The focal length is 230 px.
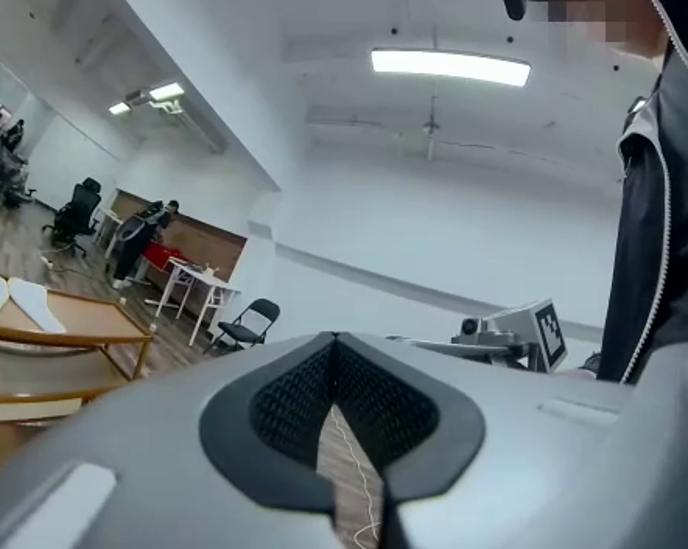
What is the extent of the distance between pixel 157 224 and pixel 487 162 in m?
4.602

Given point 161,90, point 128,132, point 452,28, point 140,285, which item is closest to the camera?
point 452,28

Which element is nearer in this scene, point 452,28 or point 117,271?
point 452,28

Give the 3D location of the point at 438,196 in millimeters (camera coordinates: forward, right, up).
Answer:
(2586, 1134, 890)

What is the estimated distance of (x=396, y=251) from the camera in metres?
2.604

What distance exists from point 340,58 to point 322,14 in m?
0.494

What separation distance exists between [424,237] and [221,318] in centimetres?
269.3

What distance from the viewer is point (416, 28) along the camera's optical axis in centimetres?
135.5

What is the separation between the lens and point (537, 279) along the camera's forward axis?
219.8cm

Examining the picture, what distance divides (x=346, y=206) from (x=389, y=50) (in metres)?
1.801

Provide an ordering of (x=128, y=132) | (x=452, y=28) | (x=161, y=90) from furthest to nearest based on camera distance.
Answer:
(x=128, y=132) → (x=161, y=90) → (x=452, y=28)

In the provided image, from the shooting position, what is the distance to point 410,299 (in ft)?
8.395

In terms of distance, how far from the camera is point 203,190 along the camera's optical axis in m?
3.566

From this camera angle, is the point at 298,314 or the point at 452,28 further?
the point at 298,314

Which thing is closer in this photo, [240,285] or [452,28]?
[452,28]

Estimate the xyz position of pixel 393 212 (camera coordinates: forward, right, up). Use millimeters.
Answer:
(2682, 588, 724)

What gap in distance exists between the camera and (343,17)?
1.402 metres

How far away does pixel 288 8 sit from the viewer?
4.463ft

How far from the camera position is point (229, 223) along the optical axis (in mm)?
3288

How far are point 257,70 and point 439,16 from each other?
6.083 feet

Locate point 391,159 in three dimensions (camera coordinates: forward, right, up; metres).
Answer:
(2.811, 0.647, 1.496)

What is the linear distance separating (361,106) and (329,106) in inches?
18.34

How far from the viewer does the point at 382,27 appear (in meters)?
1.425
